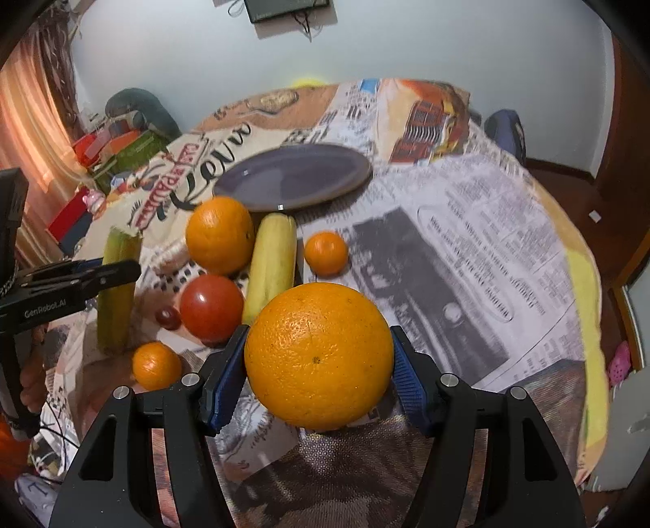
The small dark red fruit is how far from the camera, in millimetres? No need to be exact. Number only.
180
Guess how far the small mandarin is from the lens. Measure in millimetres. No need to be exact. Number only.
186
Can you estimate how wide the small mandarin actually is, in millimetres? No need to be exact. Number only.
33
